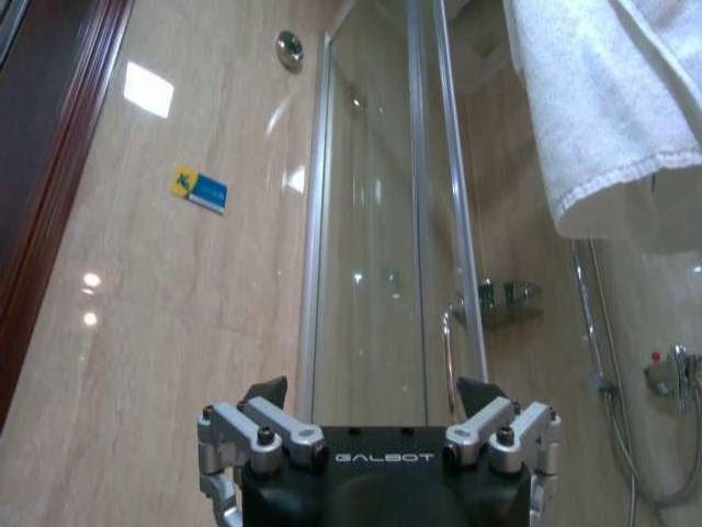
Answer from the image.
Q: Determine whether point (465, 325) is positioned at a distance of less than 1 meter from the camera. Yes or no?
A: yes
Q: What depth would a depth sensor at the camera report for point (457, 468) in m?
A: 0.117 meters
Q: Please verify whether the lens is less than 0.35 meters from point (66, 164). Yes or no?
A: no
Q: What's the distance to point (23, 412) from the camera position in m?
A: 0.578 meters
Q: checking depth order, point (522, 390) or point (485, 116) nearer the camera?
A: point (522, 390)
Q: Point (398, 321) is how far from the camera in m?
A: 0.679 meters
Q: How far is point (457, 468) located from point (485, 116) in m?
A: 1.792 meters
Q: How far is point (522, 390) away from point (23, 412) in m?
A: 1.357 meters
